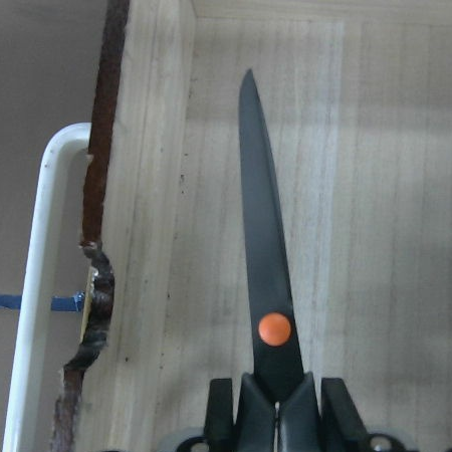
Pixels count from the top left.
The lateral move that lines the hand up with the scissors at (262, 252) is 0.5 centimeters to the left.
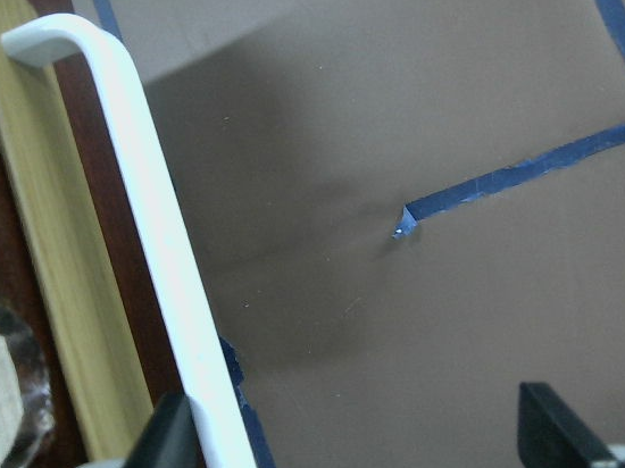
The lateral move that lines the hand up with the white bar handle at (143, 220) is 5.8 centimeters to the left.
